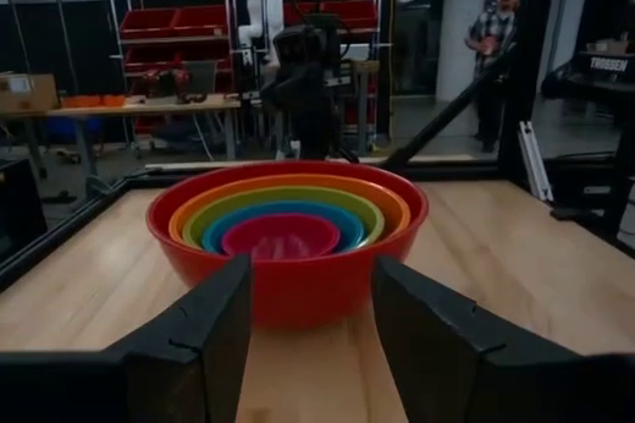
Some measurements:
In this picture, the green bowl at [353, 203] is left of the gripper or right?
Right.
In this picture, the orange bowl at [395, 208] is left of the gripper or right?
Right.
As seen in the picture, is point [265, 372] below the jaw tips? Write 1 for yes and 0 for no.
1.
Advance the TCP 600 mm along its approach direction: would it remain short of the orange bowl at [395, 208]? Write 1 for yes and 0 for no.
0
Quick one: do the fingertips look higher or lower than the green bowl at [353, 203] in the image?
Lower.
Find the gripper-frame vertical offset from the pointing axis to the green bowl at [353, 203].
Down by 3.4 in.
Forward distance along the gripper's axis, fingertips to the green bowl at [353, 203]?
11.9 in.
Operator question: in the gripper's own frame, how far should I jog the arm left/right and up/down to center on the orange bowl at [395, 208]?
Right by 3.8 in; down by 3.1 in.
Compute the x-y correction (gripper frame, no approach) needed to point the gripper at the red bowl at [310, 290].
Right by 0.3 in; down by 3.8 in.
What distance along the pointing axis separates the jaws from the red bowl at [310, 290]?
5.9 in.
